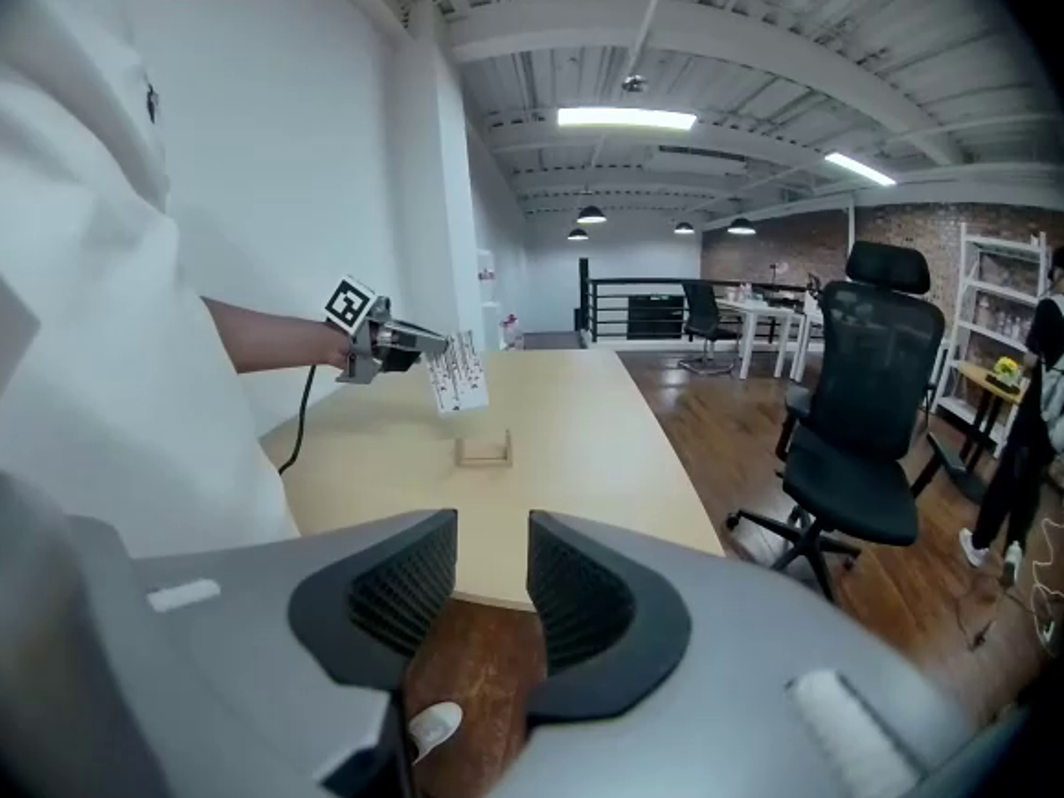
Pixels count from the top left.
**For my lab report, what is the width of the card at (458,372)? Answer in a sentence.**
That'd be about 8.7 centimetres.

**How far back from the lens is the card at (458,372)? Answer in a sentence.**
I'd estimate 44.0 centimetres.

